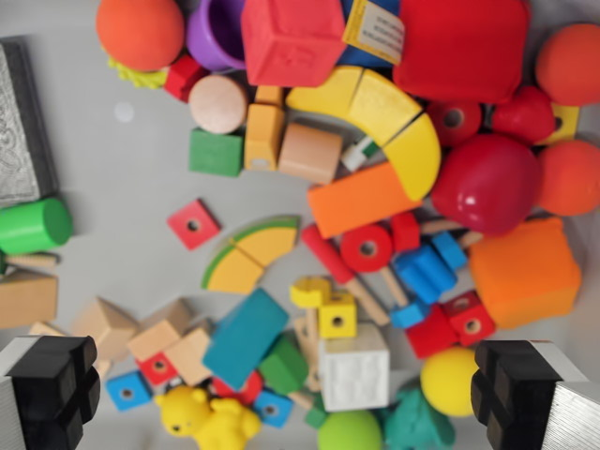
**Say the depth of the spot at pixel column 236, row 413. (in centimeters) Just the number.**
45.1

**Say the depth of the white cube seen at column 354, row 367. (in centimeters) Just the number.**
41.5

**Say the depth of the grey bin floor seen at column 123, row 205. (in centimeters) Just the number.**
42.4

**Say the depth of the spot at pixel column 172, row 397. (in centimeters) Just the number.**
44.6

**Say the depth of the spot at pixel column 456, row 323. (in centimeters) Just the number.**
43.3

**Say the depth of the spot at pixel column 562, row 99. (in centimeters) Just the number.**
38.7

